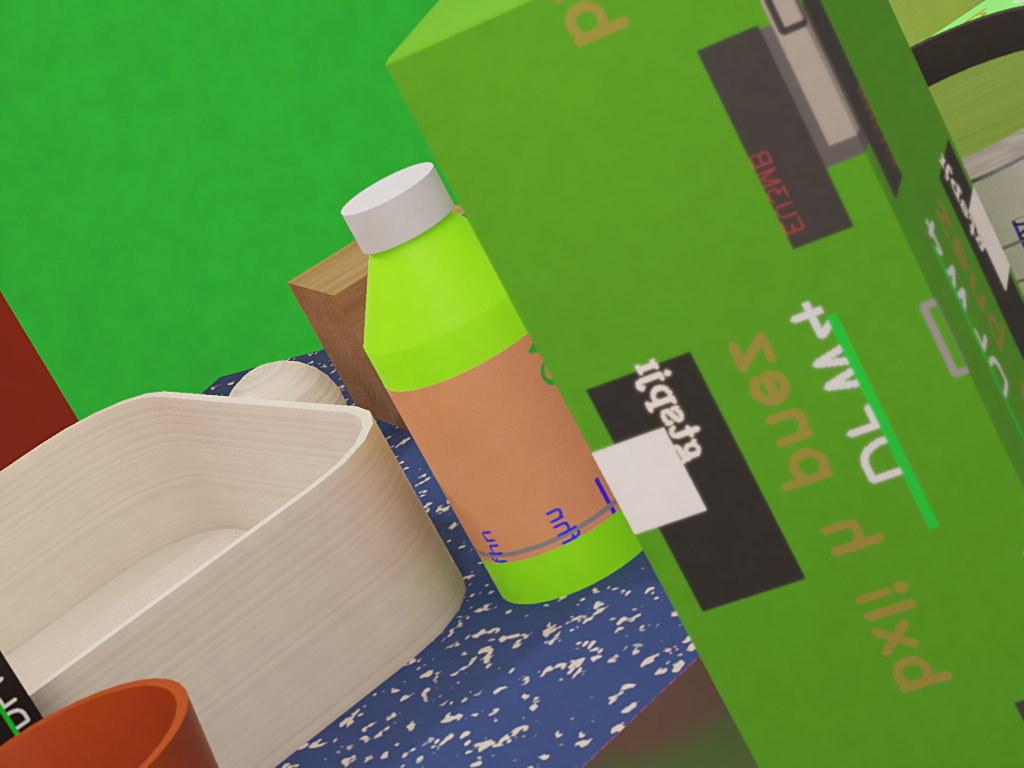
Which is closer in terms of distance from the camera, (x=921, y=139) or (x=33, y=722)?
(x=921, y=139)

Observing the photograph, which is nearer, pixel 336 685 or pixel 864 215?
pixel 864 215

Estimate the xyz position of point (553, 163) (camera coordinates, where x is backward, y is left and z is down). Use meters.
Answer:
(-0.432, -0.007, -0.039)

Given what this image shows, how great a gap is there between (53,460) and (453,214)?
270mm

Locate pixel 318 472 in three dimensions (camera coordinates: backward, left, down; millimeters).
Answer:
(-812, 64, 29)

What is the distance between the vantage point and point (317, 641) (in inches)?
28.14

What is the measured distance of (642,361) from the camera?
1.461ft

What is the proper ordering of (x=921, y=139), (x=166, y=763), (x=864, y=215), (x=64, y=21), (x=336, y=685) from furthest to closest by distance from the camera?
(x=64, y=21) > (x=336, y=685) > (x=166, y=763) > (x=921, y=139) > (x=864, y=215)

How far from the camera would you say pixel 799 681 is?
46.7 cm

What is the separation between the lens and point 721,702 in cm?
59.4

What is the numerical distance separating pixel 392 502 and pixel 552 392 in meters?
0.07

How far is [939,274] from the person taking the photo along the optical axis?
17.17 inches

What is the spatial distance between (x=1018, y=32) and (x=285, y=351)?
3707 mm

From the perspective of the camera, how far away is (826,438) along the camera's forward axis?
443 mm

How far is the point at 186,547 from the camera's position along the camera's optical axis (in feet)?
3.02

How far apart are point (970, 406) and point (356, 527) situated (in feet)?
1.04

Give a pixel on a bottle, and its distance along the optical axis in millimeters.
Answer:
[481,396], 697 millimeters

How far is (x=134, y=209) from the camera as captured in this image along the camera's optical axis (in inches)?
165.04
